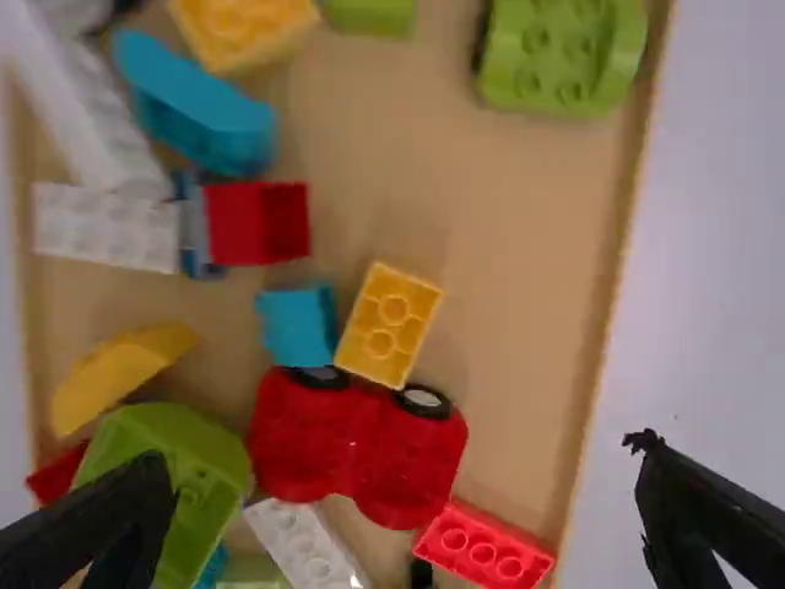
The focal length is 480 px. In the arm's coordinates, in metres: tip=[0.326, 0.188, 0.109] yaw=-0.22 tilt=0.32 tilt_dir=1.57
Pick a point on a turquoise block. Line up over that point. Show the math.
Turquoise block: pixel (298, 327)
Where the gripper would land: (423, 343)
Error right in the picture ~ -0.052 m
Error up in the picture ~ 0.008 m
Picture right, in the arm's axes = (cos(yaw), sin(yaw)) = (cos(-0.22), sin(-0.22)) = (0.976, -0.218)
Picture up, in the arm's axes = (-sin(yaw), cos(yaw)) = (0.218, 0.976)
Move = error right * picture right + error up * picture up = -0.052 * (0.976, -0.218) + 0.008 * (0.218, 0.976) = (-0.049, 0.019) m
New position = tip + move = (0.326, 0.188) + (-0.049, 0.019) = (0.277, 0.207) m
Length of the move = sqrt((-0.049)**2 + 0.019**2) = 0.053 m
Lined up to begin with (within 0.02 m)? 0.053 >= 0.02, so no
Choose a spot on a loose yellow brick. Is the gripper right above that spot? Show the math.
Loose yellow brick: pixel (389, 327)
Where the gripper would land: (423, 343)
Error right in the picture ~ -0.014 m
Error up in the picture ~ 0.007 m
Picture right, in the arm's axes = (cos(yaw), sin(yaw)) = (cos(-0.22), sin(-0.22)) = (0.976, -0.218)
Picture up, in the arm's axes = (-sin(yaw), cos(yaw)) = (0.218, 0.976)
Move = error right * picture right + error up * picture up = -0.014 * (0.976, -0.218) + 0.007 * (0.218, 0.976) = (-0.012, 0.010) m
New position = tip + move = (0.326, 0.188) + (-0.012, 0.010) = (0.314, 0.198) m
Length of the move = sqrt((-0.012)**2 + 0.010**2) = 0.016 m
Lined up (within 0.02 m)? 0.016 < 0.02, so yes
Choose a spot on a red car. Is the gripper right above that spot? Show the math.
Red car: pixel (358, 449)
Where the gripper would land: (423, 343)
Error right in the picture ~ -0.028 m
Error up in the picture ~ -0.048 m
Picture right, in the arm's axes = (cos(yaw), sin(yaw)) = (cos(-0.22), sin(-0.22)) = (0.976, -0.218)
Picture up, in the arm's axes = (-sin(yaw), cos(yaw)) = (0.218, 0.976)
Move = error right * picture right + error up * picture up = -0.028 * (0.976, -0.218) + (-0.048) * (0.218, 0.976) = (-0.038, -0.041) m
New position = tip + move = (0.326, 0.188) + (-0.038, -0.041) = (0.288, 0.147) m
Length of the move = sqrt((-0.038)**2 + (-0.041)**2) = 0.056 m
Lined up (within 0.02 m)? 0.056 >= 0.02, so no
